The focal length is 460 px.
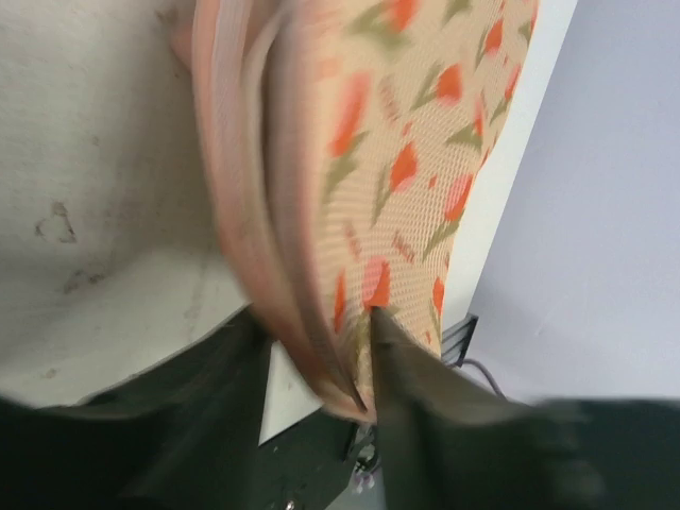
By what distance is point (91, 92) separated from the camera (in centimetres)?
13.1

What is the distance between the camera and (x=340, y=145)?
0.456 ft

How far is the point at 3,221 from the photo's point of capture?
0.402 ft

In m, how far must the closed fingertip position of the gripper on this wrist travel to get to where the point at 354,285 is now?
0.017

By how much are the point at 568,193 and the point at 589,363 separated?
24.8cm

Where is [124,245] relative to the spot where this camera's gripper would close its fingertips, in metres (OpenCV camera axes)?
(-0.067, -0.022, 0.008)

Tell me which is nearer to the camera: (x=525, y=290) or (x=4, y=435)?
(x=4, y=435)

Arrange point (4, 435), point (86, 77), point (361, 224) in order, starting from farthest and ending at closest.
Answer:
point (361, 224) > point (86, 77) > point (4, 435)

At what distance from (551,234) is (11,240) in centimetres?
68.7

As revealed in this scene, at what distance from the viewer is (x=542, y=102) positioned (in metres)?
0.678

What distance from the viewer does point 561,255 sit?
0.677 m

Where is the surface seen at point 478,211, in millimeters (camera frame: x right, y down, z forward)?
(164, -51, 548)

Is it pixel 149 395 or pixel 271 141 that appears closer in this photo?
pixel 149 395

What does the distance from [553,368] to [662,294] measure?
0.584 ft

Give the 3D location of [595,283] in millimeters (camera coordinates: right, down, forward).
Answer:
(364, 40, 657)

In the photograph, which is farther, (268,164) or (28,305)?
(28,305)

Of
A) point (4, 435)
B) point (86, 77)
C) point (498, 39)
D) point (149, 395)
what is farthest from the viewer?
point (498, 39)

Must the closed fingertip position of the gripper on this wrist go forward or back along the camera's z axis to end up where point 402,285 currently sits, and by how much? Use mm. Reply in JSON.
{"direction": "forward", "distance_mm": 50}

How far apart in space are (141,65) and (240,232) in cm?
7.1

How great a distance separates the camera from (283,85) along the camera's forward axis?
4.18 inches

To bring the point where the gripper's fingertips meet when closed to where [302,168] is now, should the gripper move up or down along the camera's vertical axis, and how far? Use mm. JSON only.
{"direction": "up", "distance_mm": 40}

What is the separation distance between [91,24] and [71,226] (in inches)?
2.30

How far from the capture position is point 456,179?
22.8 cm

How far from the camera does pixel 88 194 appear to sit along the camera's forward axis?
141mm

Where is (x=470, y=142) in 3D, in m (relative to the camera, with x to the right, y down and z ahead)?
(0.065, -0.056, 0.233)

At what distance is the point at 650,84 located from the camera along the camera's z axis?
2.018ft

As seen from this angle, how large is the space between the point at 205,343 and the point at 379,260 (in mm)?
90
